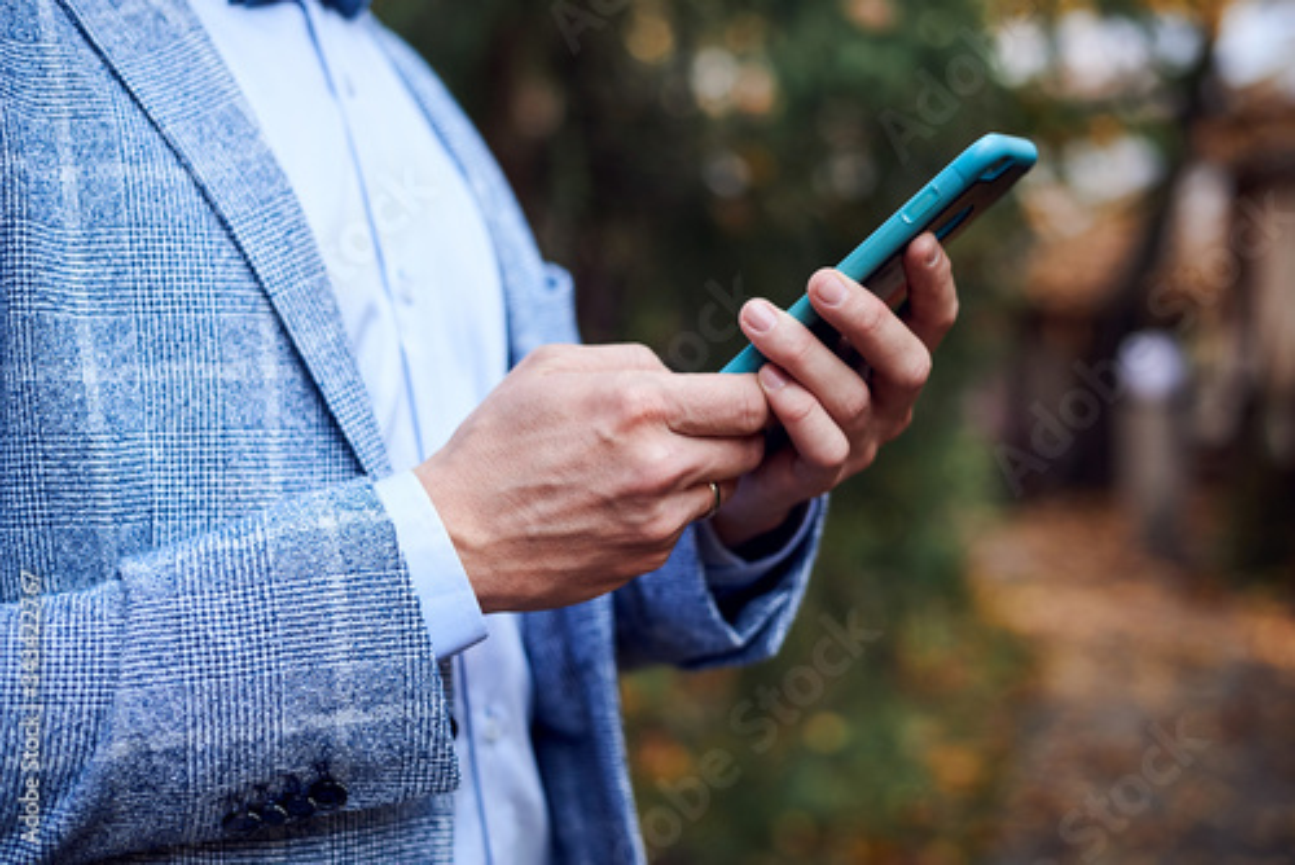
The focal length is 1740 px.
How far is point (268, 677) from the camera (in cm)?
61.5
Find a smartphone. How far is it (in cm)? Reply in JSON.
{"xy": [915, 221], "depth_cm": 66.5}
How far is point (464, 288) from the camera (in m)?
0.79
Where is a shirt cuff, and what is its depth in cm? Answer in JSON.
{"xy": [433, 565], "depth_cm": 63.7}
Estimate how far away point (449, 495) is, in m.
0.64
